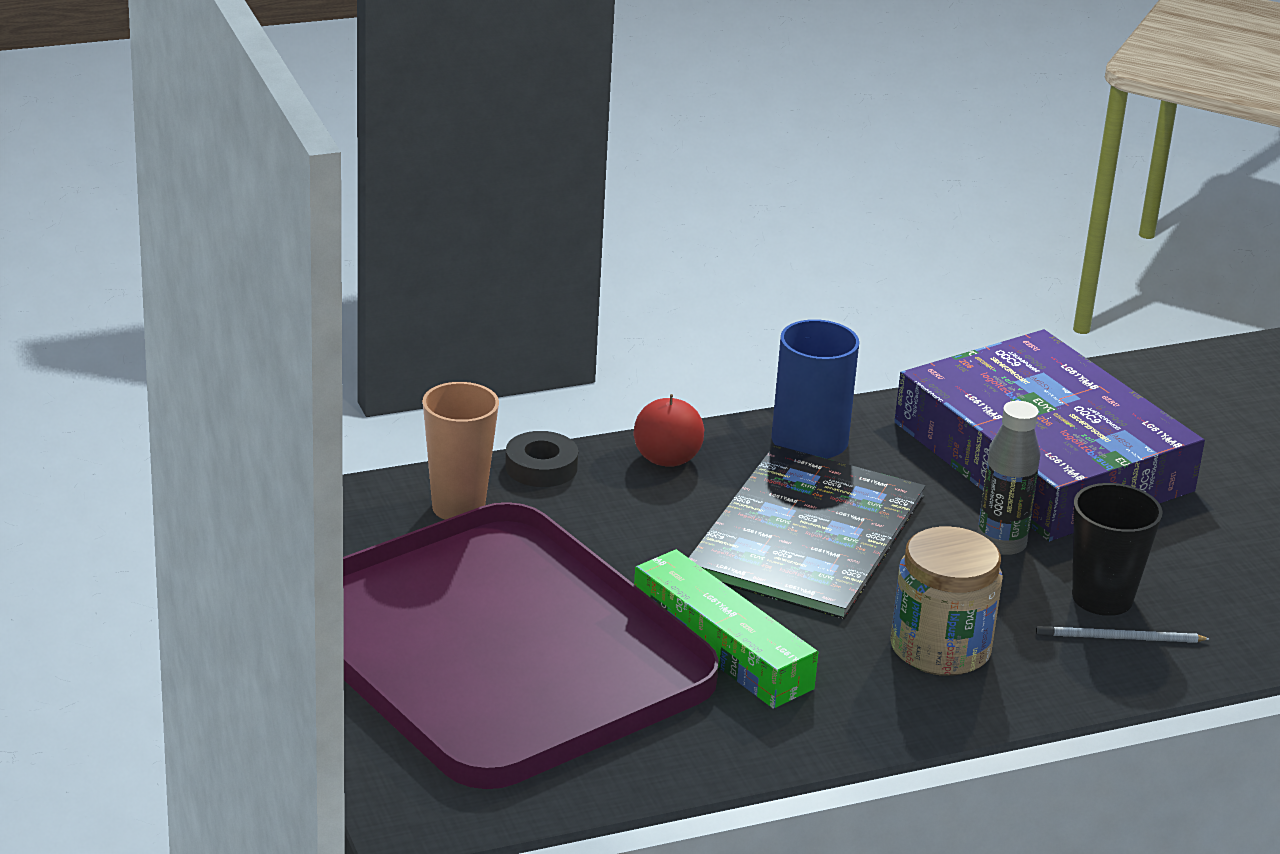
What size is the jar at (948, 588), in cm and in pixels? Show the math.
True size: about 12.3 cm
Opposite edges: (936, 674), (957, 527)
Size in pixels = sqrt((957 - 936)^2 + (674 - 527)^2) = 148 px
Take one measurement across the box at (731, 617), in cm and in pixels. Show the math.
True size: about 5.0 cm
Opposite edges: (711, 646), (745, 600)
Size in pixels = sqrt((745 - 711)^2 + (646 - 600)^2) = 57 px
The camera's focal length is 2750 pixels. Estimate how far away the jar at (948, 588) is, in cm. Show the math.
Distance = focal length * true size / size in pixels = 2750 * 12.3 / 148 = 228.5 cm
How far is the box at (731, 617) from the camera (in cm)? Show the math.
Distance = focal length * true size / size in pixels = 2750 * 5.0 / 57 = 241.2 cm
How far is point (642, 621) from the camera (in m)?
2.318
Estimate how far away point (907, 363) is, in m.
4.335
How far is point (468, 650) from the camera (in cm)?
227.1
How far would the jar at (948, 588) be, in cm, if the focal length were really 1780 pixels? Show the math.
Distance = focal length * true size / size in pixels = 1780 * 12.3 / 148 = 147.9 cm
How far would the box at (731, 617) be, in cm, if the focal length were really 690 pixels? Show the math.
Distance = focal length * true size / size in pixels = 690 * 5.0 / 57 = 60.5 cm
